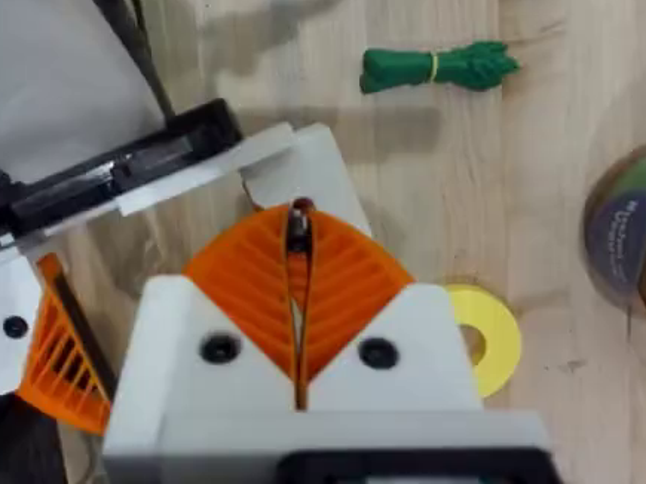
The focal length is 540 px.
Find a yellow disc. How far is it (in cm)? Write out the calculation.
Pixel: (481, 314)
Opposite edges: (476, 287), (506, 384)
Apparent size = √((506 - 476)² + (384 - 287)²) = 102 px
Actual size ≈ 7.8 cm
Depth = focal length × actual size / apparent size = 540 × 7.8 / 102 = 41.3 cm
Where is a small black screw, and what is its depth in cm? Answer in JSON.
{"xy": [376, 349], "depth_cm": 14.2}
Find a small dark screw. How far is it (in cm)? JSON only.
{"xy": [14, 325], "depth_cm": 22.9}
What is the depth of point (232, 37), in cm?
38.0
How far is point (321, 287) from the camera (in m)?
0.166
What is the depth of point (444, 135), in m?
0.391
